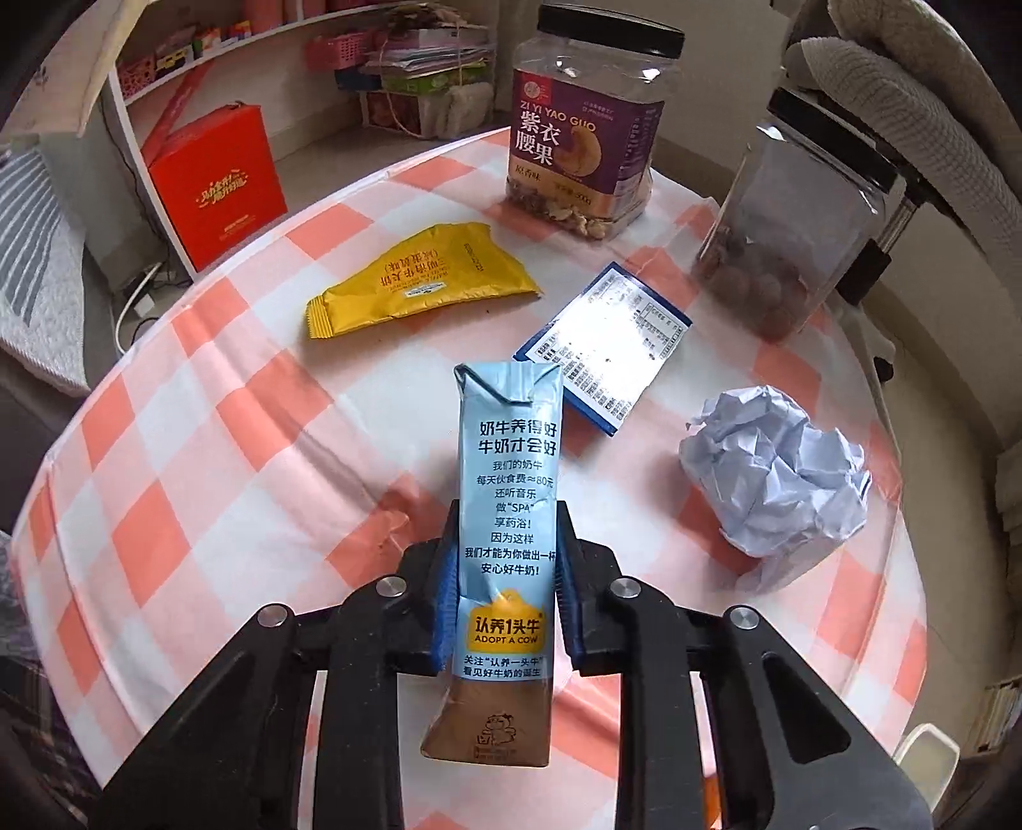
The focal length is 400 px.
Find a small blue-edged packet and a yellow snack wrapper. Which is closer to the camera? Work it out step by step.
Small blue-edged packet: at (606, 348), depth ≈ 18.2 cm
Yellow snack wrapper: at (421, 280), depth ≈ 21.8 cm
Comparison: 18.2 < 21.8
Answer: small blue-edged packet
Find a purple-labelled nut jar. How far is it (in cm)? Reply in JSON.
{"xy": [587, 131], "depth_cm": 18.8}
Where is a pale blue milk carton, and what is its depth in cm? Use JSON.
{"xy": [505, 543], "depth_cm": 9.5}
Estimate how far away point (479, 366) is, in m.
0.11
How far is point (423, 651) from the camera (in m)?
0.06
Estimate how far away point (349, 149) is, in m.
0.88
